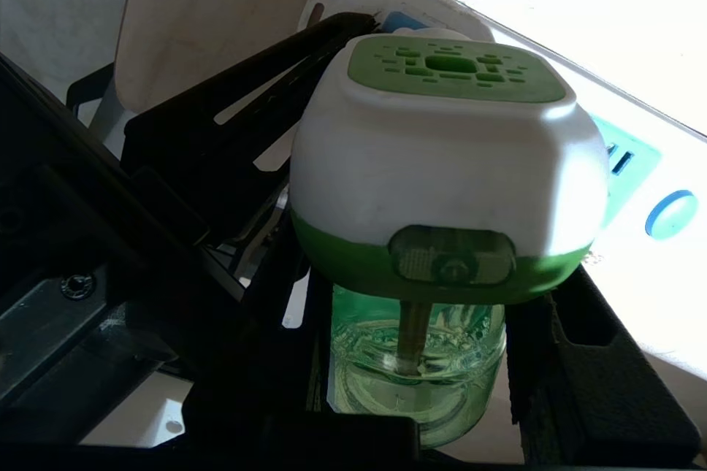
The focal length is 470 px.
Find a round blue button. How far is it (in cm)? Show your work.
Position in the image: (673, 213)
Edges: (650, 236), (693, 193)
Apparent size = sqrt((693 - 650)^2 + (236 - 193)^2) = 61 px
Real size: about 2.1 cm
Depth = focal length * real size / apparent size = 470 * 2.1 / 61 = 16.2 cm
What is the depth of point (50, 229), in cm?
10.4
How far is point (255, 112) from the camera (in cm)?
13.9
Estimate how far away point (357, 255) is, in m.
0.076
